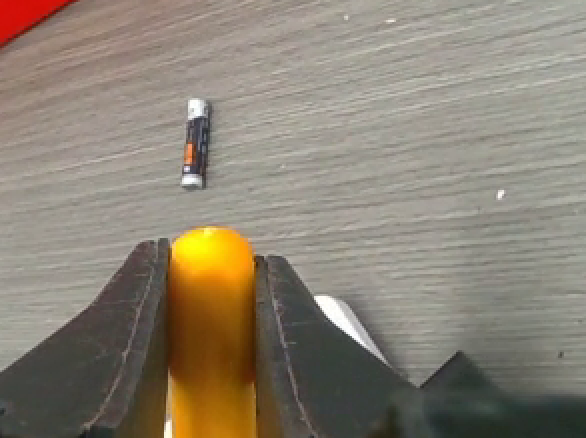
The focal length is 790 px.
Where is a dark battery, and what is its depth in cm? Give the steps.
Location: (195, 143)
Edge pixels: (193, 189), (200, 99)
Size in pixels = sqrt((200 - 193)^2 + (189 - 99)^2) = 90 px
True size: about 4.2 cm
Depth = focal length * true size / size in pixels = 790 * 4.2 / 90 = 36.9 cm
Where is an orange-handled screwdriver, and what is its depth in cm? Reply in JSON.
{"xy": [213, 375], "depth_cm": 13.5}
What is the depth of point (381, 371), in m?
0.089
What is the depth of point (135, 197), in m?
0.373
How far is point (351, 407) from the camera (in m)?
0.077
